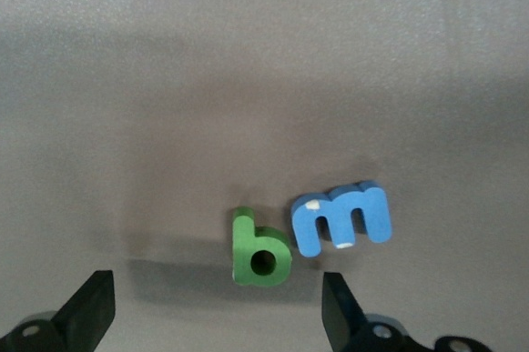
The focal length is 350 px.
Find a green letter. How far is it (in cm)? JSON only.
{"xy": [262, 256], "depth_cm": 14.7}
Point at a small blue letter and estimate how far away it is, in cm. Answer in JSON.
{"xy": [366, 196], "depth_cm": 13.1}
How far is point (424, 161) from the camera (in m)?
0.133
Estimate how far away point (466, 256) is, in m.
0.145
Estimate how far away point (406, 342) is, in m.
0.102
